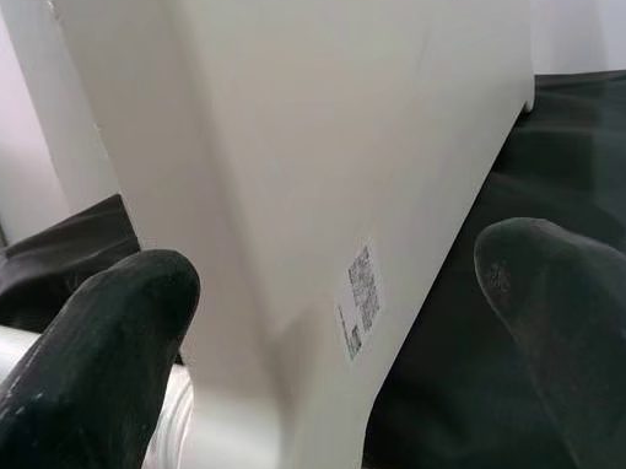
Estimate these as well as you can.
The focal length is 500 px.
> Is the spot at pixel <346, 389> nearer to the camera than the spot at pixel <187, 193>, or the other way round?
spot at pixel <187, 193>
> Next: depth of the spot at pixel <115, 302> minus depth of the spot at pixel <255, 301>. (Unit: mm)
-60
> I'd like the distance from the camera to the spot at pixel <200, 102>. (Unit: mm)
114
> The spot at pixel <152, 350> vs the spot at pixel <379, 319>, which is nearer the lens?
spot at pixel <152, 350>
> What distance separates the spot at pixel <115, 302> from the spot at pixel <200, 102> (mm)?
58
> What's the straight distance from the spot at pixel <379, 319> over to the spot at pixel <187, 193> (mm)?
99
